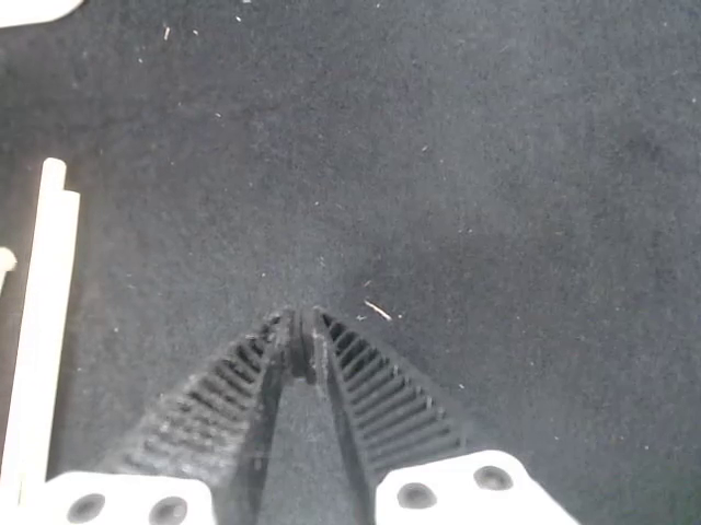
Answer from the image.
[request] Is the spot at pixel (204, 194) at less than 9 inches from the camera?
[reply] yep
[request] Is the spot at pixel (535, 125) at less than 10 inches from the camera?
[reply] yep
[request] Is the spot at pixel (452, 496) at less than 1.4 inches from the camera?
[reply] nope
